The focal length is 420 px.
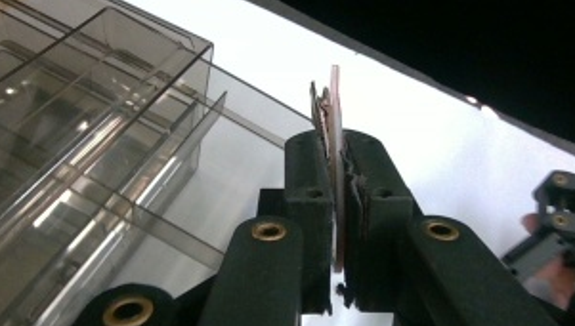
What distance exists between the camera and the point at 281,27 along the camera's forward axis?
0.376 meters

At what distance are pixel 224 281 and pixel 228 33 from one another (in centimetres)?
32.3

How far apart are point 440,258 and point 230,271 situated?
0.033 m

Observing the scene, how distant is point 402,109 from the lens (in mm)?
352

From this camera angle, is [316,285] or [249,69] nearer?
[316,285]

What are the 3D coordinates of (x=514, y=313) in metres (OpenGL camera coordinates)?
(0.030, -0.020, -0.055)

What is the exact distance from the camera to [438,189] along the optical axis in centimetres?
31.1

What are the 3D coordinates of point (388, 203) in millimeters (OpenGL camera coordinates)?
(19, -7, -76)

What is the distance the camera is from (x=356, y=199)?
8.3 centimetres

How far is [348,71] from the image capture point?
36.4 cm

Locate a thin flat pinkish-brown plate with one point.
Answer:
[335, 100]

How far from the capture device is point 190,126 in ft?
0.642

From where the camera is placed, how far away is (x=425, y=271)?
0.066 m

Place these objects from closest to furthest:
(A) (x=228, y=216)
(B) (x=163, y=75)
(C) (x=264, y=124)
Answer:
(B) (x=163, y=75), (C) (x=264, y=124), (A) (x=228, y=216)

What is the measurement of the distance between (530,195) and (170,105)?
0.293 metres

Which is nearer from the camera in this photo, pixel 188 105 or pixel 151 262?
pixel 188 105

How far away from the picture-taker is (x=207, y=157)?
27.8 centimetres

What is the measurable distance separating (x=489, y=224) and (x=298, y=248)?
0.917 feet
